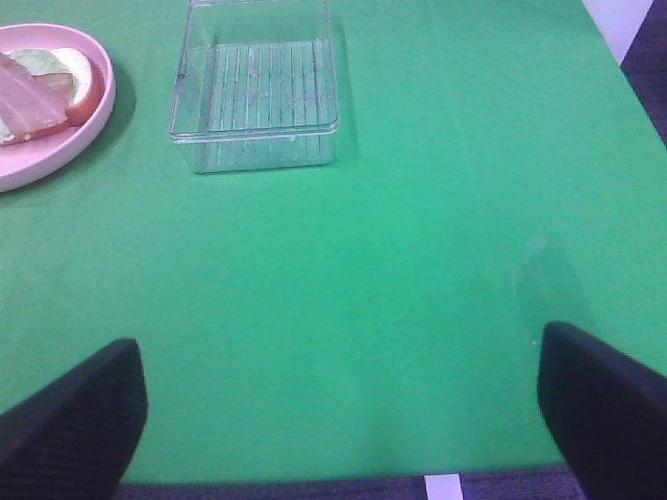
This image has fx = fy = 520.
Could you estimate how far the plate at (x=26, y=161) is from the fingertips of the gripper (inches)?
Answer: 16.4 inches
